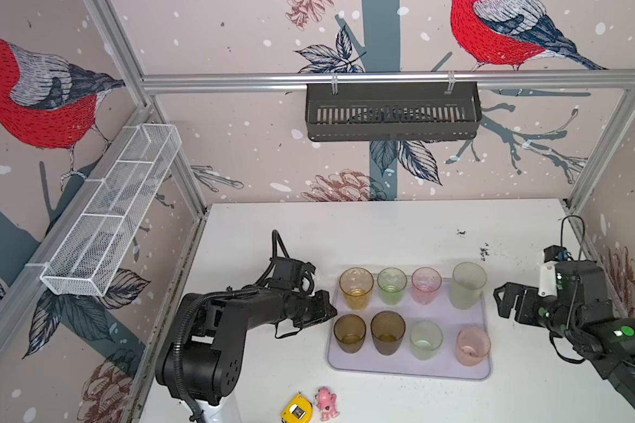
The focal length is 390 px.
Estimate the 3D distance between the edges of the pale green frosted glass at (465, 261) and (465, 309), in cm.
13.8
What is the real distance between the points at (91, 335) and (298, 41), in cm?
77.2
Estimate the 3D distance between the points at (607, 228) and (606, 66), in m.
0.428
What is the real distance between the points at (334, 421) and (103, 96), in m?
0.853
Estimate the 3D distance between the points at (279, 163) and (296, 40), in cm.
35.2
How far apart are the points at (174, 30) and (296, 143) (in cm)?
38.3
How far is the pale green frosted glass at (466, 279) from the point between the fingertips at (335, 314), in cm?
33.3
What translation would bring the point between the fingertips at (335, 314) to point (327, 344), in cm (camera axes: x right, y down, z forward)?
-1.4, 6.0, -5.8
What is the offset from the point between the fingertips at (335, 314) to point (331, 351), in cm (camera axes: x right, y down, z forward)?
-0.3, 7.4, -6.8
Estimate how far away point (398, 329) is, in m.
0.865
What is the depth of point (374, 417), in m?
0.828
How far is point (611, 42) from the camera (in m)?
0.891
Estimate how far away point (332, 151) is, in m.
1.134
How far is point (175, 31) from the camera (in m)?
0.863
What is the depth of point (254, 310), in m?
0.622
